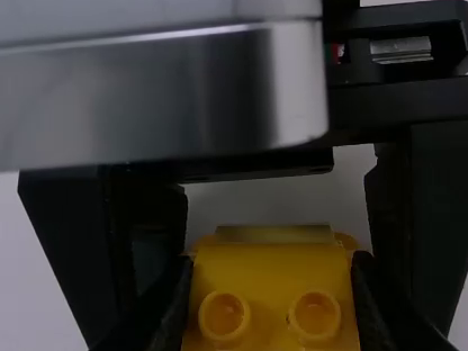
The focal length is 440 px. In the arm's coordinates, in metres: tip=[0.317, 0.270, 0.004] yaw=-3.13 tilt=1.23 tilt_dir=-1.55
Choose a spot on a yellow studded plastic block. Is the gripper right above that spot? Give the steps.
Yellow studded plastic block: at (271, 321)
Going straight down, the gripper lands at: (274, 280)
Error right in the picture ≈ -0.001 m
Error up in the picture ≈ -0.009 m
Picture right, in the arm's axes = (cos(yaw), sin(yaw)) = (cos(-3.13), sin(-3.13)) = (-1.000, -0.012)
Picture up, in the arm's axes = (-sin(yaw), cos(yaw)) = (0.012, -1.000)
Move = error right × picture right + error up × picture up = -0.001 × (-1.000, -0.012) + (-0.009) × (0.012, -1.000) = (0.001, 0.009) m
New position = tip + move = (0.317, 0.270) + (0.001, 0.009) = (0.318, 0.279) m
Distance to move = √(0.001² + 0.009²) = 0.009 m
Lined up (within 0.02 m)? 0.009 < 0.02, so yes
